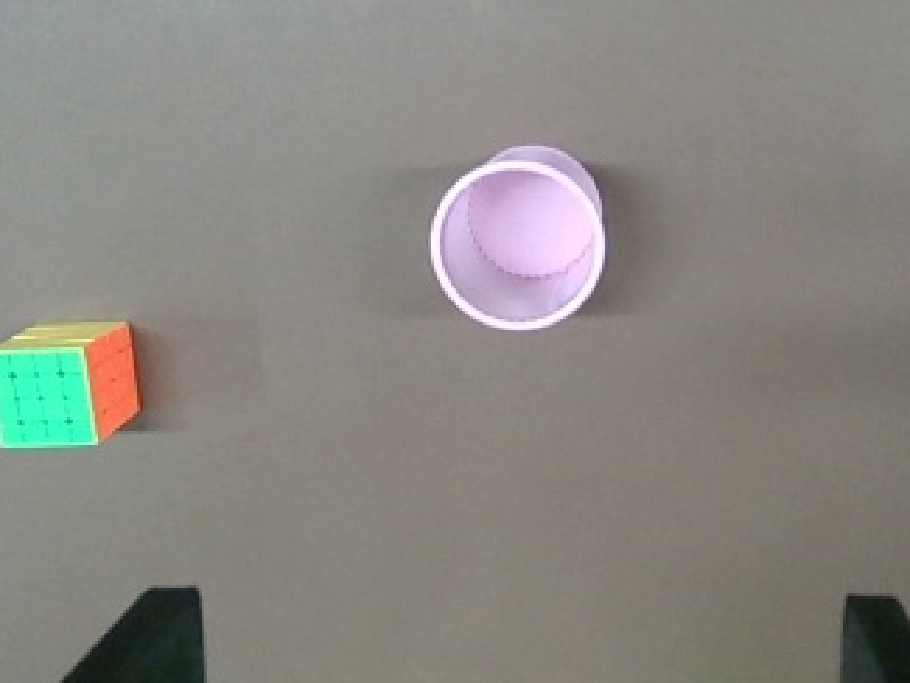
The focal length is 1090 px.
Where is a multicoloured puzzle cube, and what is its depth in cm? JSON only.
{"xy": [63, 379], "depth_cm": 62.3}
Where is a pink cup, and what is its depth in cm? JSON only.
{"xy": [516, 228], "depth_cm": 64.7}
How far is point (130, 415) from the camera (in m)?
0.673
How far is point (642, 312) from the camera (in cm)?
66.5
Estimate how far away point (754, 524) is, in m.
0.691
